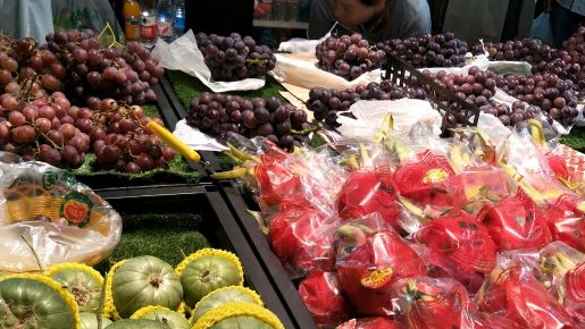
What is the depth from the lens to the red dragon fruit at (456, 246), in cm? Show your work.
Edges: (420, 227), (482, 283)
Actual size parallel to the image plane ≈ 10.1 cm
Size in the image = √((482 - 420)² + (283 - 227)²) = 84 px
Focal length ≈ 550 px
Depth = focal length × actual size / size in the image = 550 × 10.1 / 84 = 66.1 cm
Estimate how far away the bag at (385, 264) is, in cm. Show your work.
Edges: (346, 221), (389, 315)
Actual size parallel to the image plane ≈ 12.5 cm
Size in the image = √((389 - 346)² + (315 - 221)²) = 103 px
Depth = focal length × actual size / size in the image = 550 × 12.5 / 103 = 66.7 cm
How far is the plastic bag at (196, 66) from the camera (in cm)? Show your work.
Edges: (157, 39), (261, 88)
Actual size parallel to the image plane ≈ 26.5 cm
Size in the image = √((261 - 157)² + (88 - 39)²) = 115 px
Depth = focal length × actual size / size in the image = 550 × 26.5 / 115 = 126.7 cm
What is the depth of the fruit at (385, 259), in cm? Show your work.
Edges: (345, 222), (389, 315)
Actual size parallel to the image plane ≈ 12.4 cm
Size in the image = √((389 - 345)² + (315 - 222)²) = 103 px
Depth = focal length × actual size / size in the image = 550 × 12.4 / 103 = 66.2 cm
